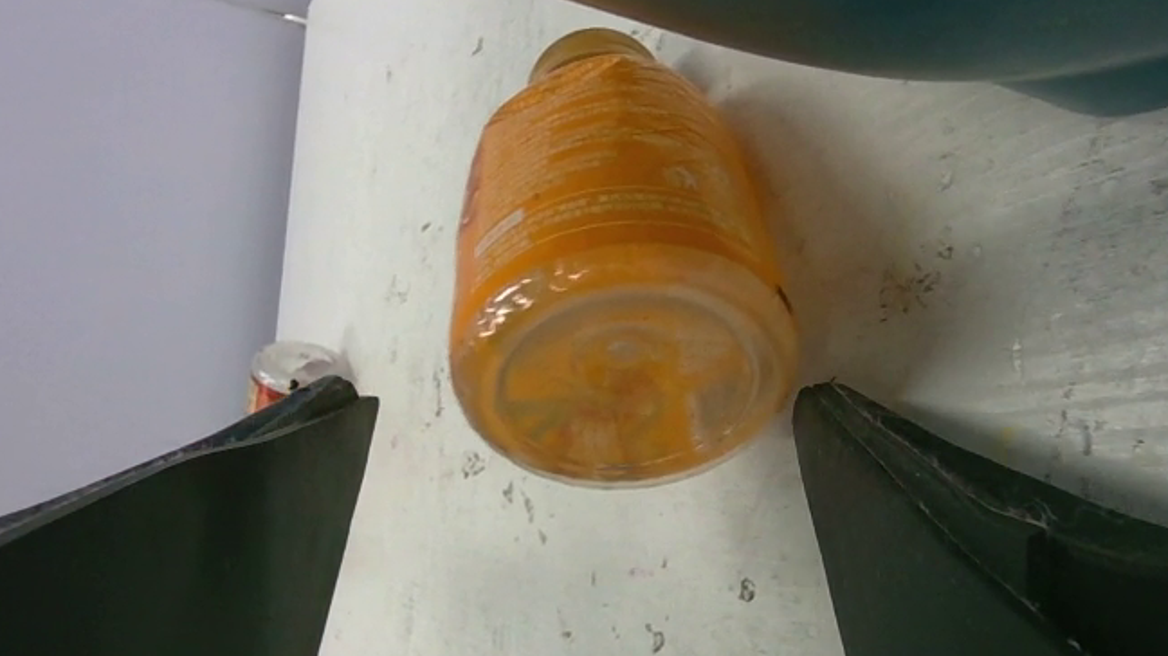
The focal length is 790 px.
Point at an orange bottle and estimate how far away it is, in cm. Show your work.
Location: (622, 325)
Opposite edges: (458, 255), (774, 255)
Apparent size = 774 − 458 = 316 px
True size ≈ 5.6 cm
Depth = focal length × true size ÷ apparent size = 790 × 5.6 ÷ 316 = 14.0 cm
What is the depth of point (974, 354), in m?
0.135
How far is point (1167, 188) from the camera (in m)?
0.113
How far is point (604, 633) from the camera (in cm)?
21.7
